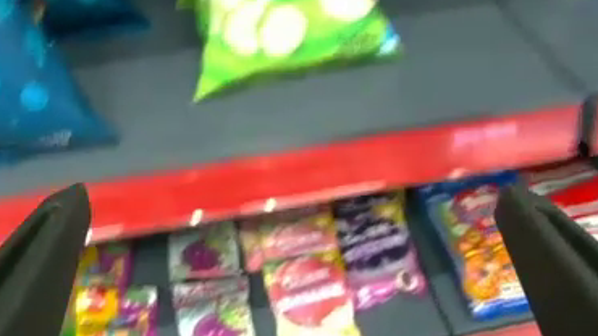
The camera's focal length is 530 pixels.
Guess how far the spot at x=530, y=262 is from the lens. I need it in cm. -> 11.3 cm
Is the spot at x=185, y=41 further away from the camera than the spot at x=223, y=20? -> Yes
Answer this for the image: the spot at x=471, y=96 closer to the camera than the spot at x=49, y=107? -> No
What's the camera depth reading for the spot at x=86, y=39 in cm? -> 48.7 cm
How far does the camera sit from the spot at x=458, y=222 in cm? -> 81.1 cm
